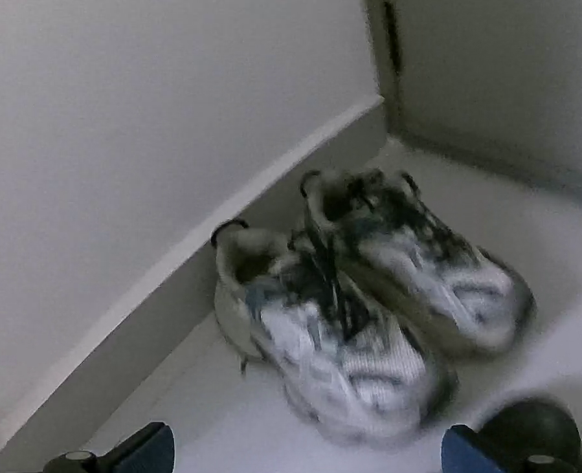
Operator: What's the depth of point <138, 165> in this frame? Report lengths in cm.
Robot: 46.6 centimetres
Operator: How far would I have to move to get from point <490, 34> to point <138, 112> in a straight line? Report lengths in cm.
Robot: 40.7 centimetres
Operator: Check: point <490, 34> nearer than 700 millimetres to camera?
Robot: Yep
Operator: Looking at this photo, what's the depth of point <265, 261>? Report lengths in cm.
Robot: 44.0 centimetres
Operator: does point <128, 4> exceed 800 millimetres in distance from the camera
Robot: Nope
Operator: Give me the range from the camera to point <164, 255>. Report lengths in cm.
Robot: 51.6 centimetres
